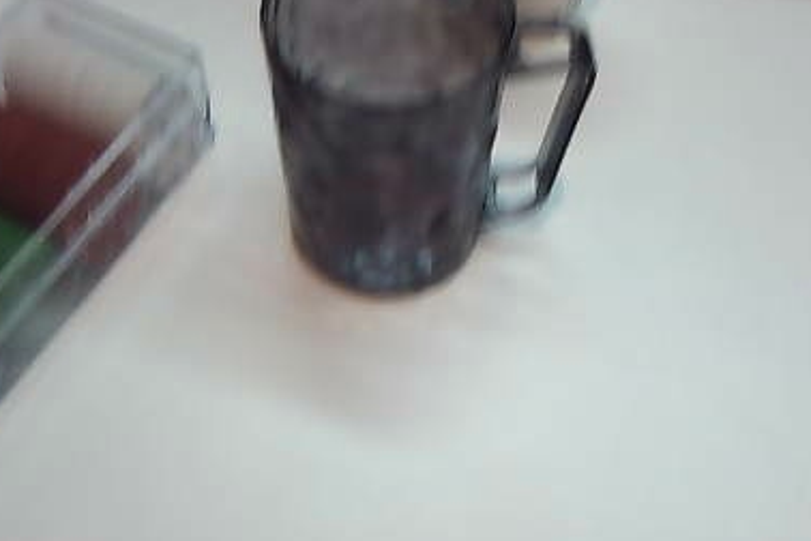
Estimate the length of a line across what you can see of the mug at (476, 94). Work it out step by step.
Actual size ≈ 10.2 cm
Edges: (278, 123), (594, 77)
Size in the image = √((594 − 278)² + (123 − 77)²) = 319 px
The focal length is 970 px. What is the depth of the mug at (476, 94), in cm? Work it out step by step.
Depth = focal length × actual size ÷ size in the image = 970 × 10.2 ÷ 319 = 31.0 cm
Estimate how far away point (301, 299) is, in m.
0.359
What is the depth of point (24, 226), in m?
0.330
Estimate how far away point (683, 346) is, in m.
0.356
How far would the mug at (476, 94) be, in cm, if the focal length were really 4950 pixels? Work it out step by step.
Depth = focal length × actual size ÷ size in the image = 4950 × 10.2 ÷ 319 = 158.3 cm
